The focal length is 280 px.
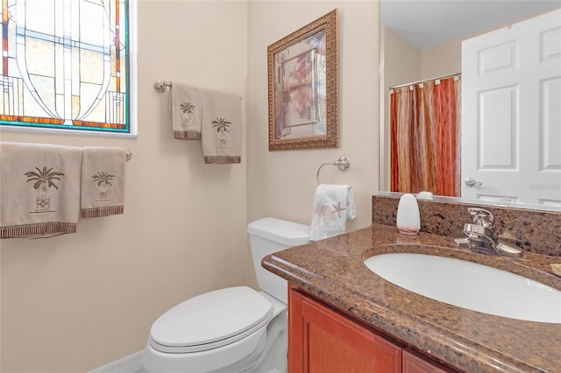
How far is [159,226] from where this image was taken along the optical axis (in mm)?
1560

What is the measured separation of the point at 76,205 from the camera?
1215mm

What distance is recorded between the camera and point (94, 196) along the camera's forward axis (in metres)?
1.27

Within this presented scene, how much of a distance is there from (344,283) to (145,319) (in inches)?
55.3

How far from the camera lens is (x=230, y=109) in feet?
5.54

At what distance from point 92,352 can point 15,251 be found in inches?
23.8

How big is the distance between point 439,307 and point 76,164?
1.41 m

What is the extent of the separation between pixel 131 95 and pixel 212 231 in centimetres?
88

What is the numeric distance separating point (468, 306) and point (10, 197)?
159 centimetres

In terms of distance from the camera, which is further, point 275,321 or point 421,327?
point 275,321

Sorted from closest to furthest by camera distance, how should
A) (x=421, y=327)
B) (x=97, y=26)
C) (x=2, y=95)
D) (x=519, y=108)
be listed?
(x=421, y=327) < (x=519, y=108) < (x=2, y=95) < (x=97, y=26)

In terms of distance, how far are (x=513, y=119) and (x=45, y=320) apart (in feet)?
6.41

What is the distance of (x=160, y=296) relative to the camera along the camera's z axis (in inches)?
62.4

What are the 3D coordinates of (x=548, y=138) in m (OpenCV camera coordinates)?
(0.72, -0.13, 0.76)

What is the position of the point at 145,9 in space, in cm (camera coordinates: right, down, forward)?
(-70, -93, 147)

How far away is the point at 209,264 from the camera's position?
1.75m

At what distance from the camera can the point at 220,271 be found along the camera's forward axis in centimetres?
180

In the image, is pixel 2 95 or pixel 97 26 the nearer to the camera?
pixel 2 95

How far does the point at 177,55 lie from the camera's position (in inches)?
62.1

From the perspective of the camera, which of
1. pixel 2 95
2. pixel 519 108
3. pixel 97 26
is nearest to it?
pixel 519 108

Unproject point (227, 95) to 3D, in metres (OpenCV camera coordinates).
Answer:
(-0.32, -0.55, 1.68)

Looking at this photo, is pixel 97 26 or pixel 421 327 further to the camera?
pixel 97 26

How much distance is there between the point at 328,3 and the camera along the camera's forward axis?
1.34 m
